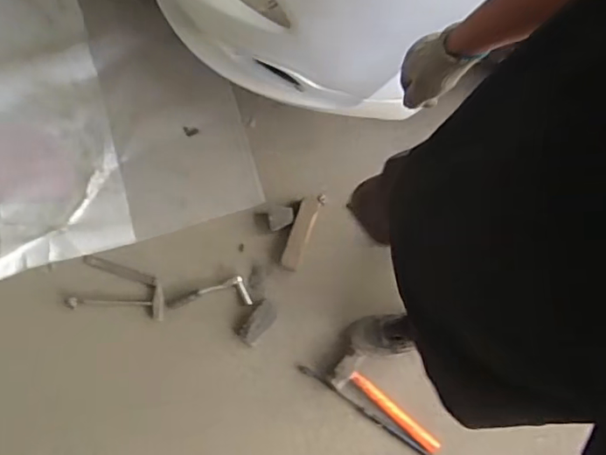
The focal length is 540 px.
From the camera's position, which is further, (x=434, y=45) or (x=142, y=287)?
(x=142, y=287)

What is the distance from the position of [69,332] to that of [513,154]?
3.981 ft

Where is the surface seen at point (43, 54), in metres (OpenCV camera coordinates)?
(-0.767, -0.510, 1.602)

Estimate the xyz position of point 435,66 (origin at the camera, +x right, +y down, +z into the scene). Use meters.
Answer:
(0.163, -0.198, 0.664)

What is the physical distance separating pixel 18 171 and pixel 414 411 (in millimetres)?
1213

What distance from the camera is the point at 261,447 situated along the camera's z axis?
1.343 meters

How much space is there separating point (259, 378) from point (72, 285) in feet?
1.760

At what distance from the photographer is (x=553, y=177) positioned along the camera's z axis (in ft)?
1.818

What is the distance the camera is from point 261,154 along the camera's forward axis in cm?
148.6

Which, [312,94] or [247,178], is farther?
[247,178]

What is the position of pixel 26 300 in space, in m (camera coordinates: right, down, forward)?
(-0.713, 0.188, 1.399)

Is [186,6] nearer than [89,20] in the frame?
Yes

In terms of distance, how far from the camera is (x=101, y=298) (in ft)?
4.573

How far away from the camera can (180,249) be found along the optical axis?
4.729ft

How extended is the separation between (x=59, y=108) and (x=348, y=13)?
0.975m

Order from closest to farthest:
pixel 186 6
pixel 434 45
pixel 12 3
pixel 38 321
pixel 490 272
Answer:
pixel 490 272
pixel 434 45
pixel 186 6
pixel 38 321
pixel 12 3

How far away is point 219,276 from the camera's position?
1419mm

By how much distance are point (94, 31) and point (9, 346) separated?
2.963 ft

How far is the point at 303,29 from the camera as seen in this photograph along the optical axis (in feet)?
3.129

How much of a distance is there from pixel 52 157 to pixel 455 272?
1261mm

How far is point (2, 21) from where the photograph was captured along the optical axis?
1.549 meters

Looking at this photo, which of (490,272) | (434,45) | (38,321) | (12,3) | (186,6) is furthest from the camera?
(12,3)

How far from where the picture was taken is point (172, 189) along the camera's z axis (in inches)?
58.31
